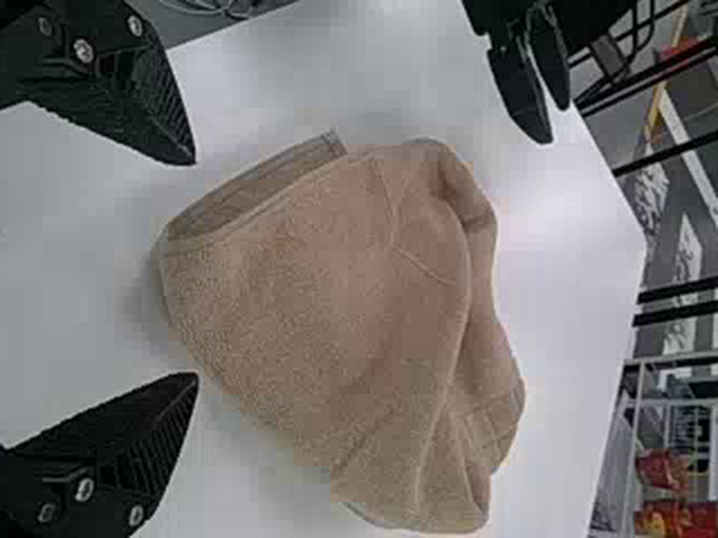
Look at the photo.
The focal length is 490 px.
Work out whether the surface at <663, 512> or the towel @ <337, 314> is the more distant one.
the surface at <663, 512>
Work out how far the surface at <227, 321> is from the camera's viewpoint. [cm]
28.3 cm
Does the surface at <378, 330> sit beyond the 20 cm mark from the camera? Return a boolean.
true
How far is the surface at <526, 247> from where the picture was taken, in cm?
57.9 cm
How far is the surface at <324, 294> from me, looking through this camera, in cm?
31.7 cm
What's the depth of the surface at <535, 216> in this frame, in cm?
61.3 cm
